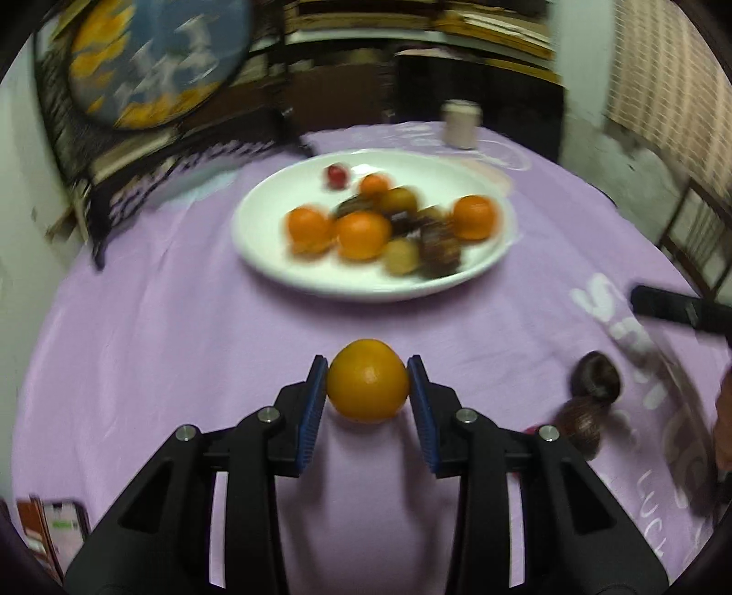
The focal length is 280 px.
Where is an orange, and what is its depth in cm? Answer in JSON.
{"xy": [368, 382], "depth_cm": 10.4}
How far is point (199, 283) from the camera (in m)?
0.220
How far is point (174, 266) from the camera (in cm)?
24.0
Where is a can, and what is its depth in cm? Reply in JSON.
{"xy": [462, 124], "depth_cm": 41.2}
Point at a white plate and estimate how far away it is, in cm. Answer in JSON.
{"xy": [270, 215], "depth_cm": 26.3}
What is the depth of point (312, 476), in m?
0.120
